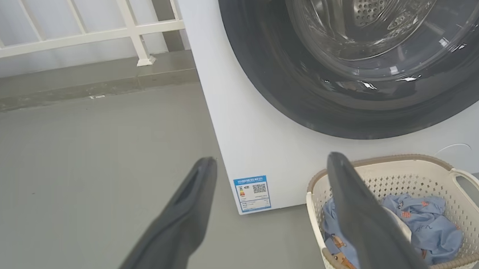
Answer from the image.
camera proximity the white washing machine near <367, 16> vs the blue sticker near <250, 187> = The white washing machine
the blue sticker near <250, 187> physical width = 6.1 cm
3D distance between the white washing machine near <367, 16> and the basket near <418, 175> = 32.7 cm
